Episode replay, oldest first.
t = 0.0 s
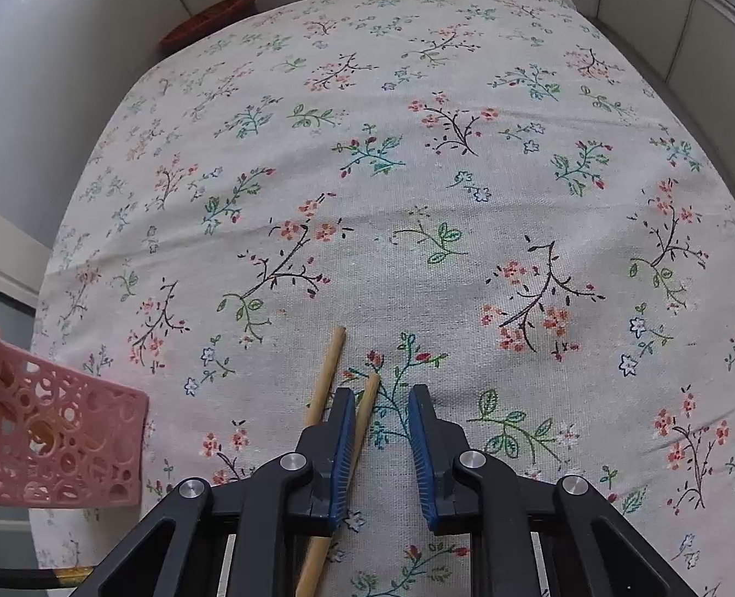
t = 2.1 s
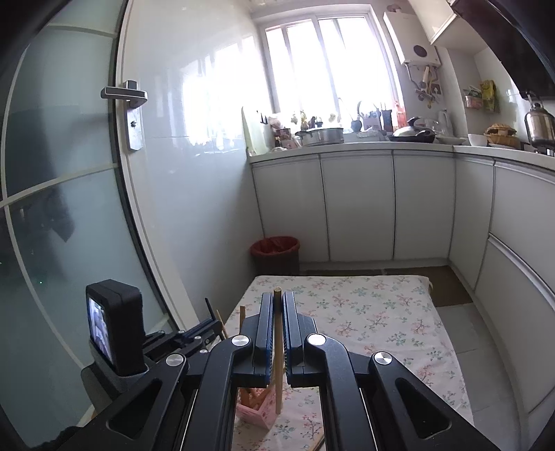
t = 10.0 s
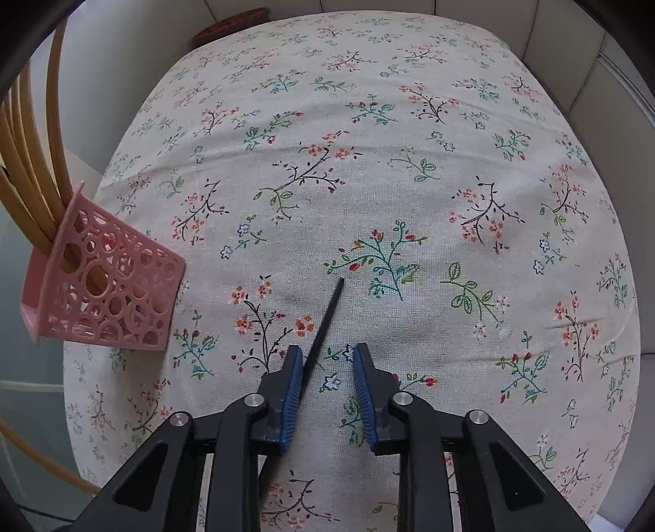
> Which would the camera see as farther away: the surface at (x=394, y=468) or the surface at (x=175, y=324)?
The surface at (x=175, y=324).
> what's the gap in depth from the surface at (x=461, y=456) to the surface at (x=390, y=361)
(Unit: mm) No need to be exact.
61 mm.
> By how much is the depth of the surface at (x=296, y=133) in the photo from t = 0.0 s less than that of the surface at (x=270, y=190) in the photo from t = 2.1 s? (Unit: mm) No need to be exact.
1014 mm.
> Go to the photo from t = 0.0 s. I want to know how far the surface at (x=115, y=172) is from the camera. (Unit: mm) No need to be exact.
248 mm.
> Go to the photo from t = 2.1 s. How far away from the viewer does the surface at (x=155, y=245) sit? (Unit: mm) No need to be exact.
420 mm.
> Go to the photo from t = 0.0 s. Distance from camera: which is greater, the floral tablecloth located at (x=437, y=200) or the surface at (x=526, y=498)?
The floral tablecloth located at (x=437, y=200).
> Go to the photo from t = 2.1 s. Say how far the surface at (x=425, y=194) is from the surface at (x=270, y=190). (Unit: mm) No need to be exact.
893 mm.
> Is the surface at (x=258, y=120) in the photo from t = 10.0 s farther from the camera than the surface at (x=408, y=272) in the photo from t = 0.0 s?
Yep.
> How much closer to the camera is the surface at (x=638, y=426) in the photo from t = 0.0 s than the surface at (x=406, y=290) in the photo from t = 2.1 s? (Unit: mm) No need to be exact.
476 mm.
